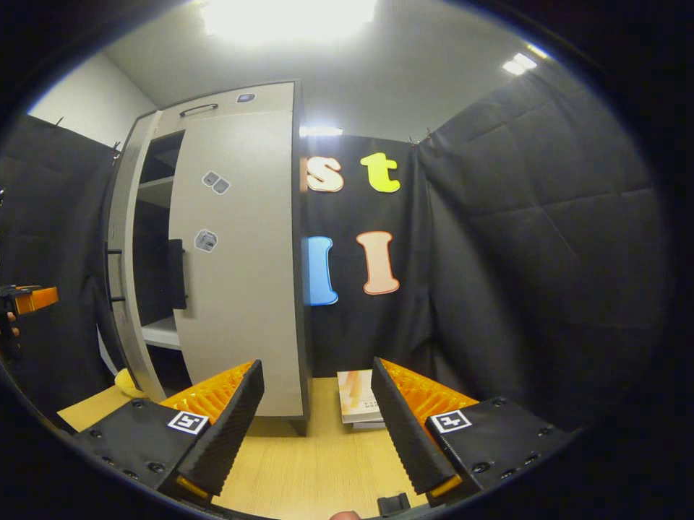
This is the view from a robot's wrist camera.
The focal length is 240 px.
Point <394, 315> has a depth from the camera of 107.2 centimetres.
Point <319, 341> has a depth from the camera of 96.3 centimetres.
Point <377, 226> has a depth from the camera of 107.9 centimetres.
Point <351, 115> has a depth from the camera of 113.4 centimetres.
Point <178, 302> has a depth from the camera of 34.5 centimetres.
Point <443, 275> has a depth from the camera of 99.6 centimetres.
